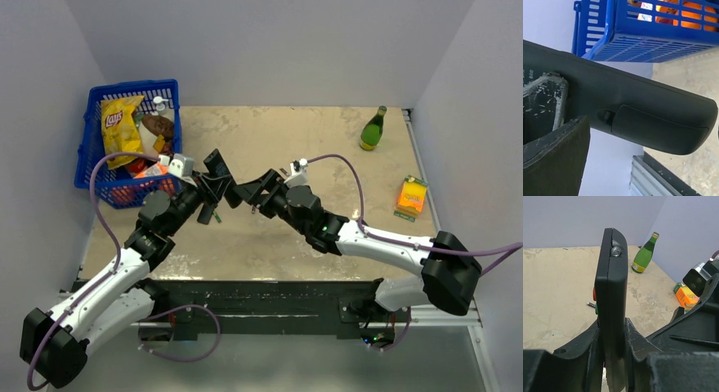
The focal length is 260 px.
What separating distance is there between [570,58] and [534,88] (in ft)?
0.082

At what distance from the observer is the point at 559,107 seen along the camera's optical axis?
0.510 ft

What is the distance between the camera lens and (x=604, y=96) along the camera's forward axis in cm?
15.2

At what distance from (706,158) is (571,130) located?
368mm

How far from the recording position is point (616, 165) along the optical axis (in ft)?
2.354

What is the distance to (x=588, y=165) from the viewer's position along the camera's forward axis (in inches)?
27.29

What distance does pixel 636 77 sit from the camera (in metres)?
0.155

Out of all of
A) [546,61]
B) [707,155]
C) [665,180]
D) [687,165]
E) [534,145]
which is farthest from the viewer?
[665,180]

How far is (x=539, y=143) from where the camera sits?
0.348 ft

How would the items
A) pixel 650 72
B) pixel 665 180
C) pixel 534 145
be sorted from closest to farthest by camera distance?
pixel 534 145 < pixel 665 180 < pixel 650 72

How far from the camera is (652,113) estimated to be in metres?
0.152

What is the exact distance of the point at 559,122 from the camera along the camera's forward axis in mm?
162

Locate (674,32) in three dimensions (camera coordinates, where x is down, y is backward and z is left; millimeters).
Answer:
(-92, -363, -75)

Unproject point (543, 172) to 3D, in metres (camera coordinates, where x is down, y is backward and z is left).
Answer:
(0.026, -0.094, 0.026)

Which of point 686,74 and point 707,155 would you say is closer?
point 707,155

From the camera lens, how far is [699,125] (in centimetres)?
15.3

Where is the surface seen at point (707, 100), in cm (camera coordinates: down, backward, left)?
(0.2, -15.9, -5.4)

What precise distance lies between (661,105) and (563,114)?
5.8cm

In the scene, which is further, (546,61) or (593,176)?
(593,176)

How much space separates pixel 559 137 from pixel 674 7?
11.93 inches

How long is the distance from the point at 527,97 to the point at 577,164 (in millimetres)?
51

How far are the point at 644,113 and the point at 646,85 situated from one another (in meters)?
0.017

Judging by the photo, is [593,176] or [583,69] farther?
[593,176]
